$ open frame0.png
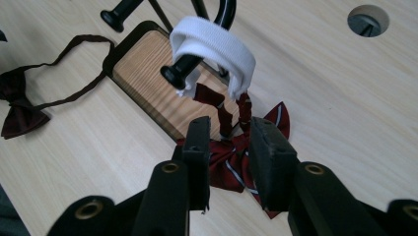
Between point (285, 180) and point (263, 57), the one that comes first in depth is point (285, 180).
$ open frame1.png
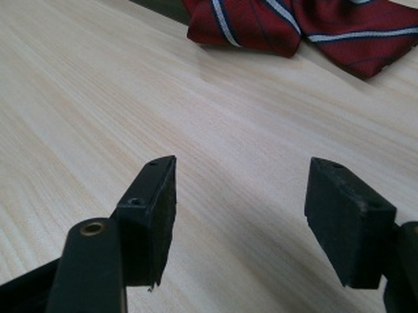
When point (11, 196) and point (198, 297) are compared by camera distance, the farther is point (11, 196).
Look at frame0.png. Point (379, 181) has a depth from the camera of 0.236 m.
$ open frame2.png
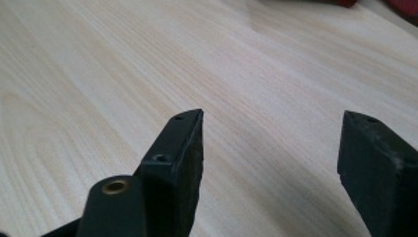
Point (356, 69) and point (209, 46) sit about 0.080 m from each other.
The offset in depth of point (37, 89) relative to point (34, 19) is -0.034 m.
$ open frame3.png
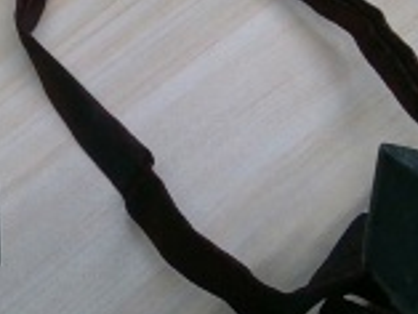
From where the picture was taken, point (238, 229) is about 0.159 m away.
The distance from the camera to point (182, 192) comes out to 0.163 m.
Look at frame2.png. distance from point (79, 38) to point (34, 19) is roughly 0.054 m
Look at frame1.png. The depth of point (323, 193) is 0.085 m.
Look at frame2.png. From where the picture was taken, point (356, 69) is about 0.140 m away.
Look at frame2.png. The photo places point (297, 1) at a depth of 0.167 m.
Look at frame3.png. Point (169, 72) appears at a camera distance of 0.183 m.
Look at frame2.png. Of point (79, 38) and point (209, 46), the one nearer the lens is point (209, 46).
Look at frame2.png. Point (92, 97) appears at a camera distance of 0.184 m.
